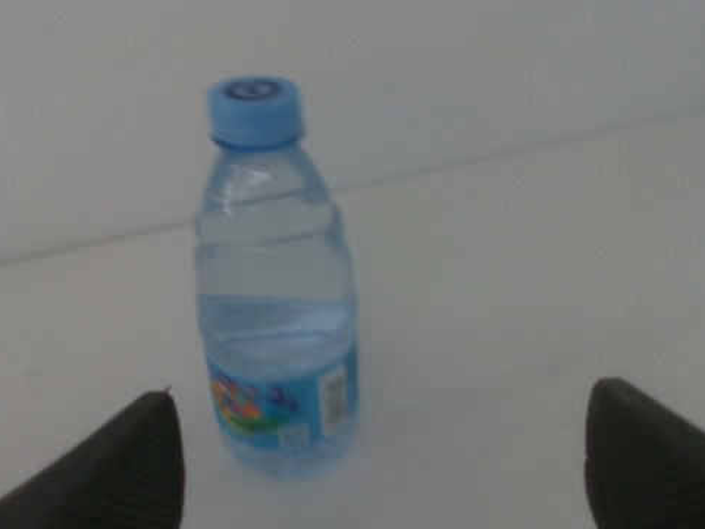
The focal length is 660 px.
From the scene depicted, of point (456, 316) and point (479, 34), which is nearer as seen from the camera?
point (456, 316)

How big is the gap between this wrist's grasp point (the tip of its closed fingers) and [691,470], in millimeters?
52

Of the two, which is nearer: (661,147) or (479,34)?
(479,34)

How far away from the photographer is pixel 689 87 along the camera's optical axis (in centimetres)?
61.8

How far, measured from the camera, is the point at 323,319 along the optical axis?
26.5 centimetres

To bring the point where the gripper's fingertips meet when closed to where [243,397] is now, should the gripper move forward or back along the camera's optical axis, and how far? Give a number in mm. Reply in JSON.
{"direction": "forward", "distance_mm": 158}

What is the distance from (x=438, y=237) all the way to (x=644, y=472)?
1.231 ft

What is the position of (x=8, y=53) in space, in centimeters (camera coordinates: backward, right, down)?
(-39.4, -20.2, -12.4)

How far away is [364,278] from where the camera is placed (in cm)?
42.7

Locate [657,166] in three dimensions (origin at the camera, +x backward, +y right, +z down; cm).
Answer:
(-54.2, 24.8, -8.0)

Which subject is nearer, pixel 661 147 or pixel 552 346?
pixel 552 346

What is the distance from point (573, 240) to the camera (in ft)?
1.502

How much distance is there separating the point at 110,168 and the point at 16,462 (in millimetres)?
217

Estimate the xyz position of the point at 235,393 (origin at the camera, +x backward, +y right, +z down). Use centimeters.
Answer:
(-27.7, -4.8, 5.3)

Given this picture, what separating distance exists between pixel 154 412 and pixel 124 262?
1.165 feet

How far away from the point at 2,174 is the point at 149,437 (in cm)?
38.8

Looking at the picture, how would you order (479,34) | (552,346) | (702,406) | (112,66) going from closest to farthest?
(702,406) → (552,346) → (112,66) → (479,34)

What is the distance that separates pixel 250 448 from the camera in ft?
0.968

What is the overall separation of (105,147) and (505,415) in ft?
1.011

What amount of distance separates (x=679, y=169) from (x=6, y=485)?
1.670ft

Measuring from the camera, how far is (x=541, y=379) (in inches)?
13.69

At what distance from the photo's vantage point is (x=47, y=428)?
0.322 meters

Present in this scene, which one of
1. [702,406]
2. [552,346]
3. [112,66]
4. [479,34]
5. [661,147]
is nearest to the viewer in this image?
[702,406]

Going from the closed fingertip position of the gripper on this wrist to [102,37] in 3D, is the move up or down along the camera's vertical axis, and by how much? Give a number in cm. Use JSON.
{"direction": "up", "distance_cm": 16.9}

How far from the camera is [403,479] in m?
0.297

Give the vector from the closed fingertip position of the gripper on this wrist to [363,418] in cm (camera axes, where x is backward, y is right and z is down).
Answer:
(-20.9, 0.0, 4.5)

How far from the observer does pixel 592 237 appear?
460 millimetres
